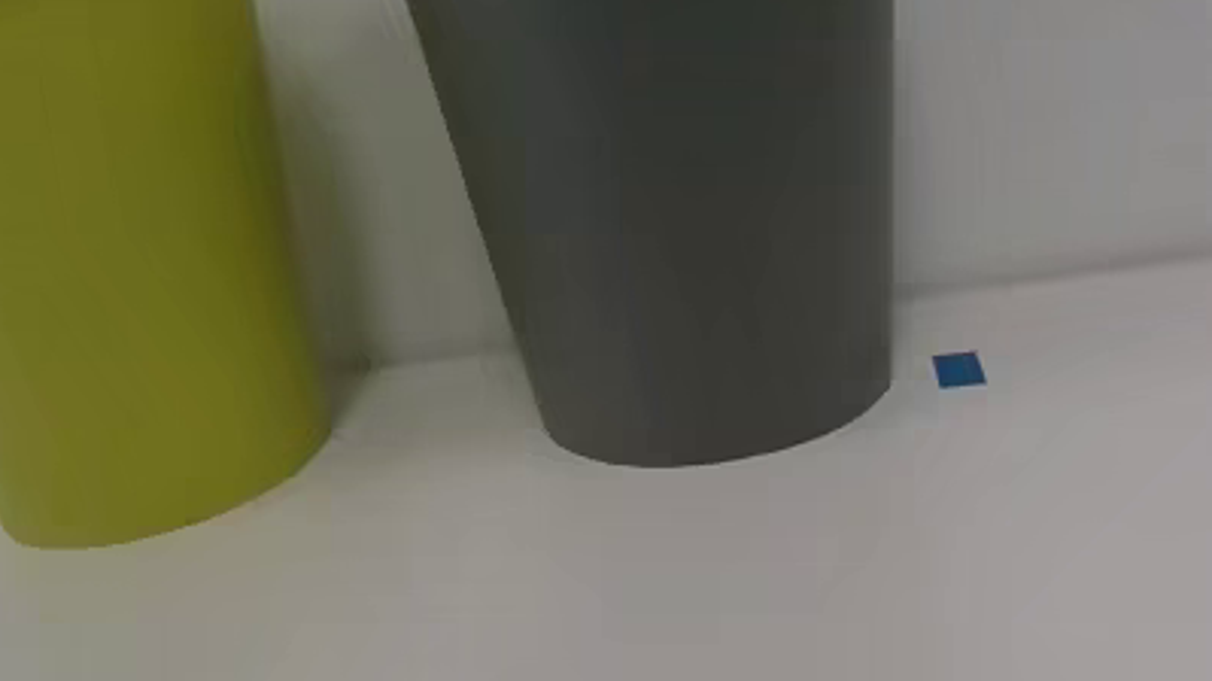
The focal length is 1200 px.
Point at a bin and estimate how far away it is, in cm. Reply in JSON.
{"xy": [666, 114], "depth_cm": 41.1}
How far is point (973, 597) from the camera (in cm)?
35.7
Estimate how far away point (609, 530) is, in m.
0.44
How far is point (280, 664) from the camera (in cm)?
39.3
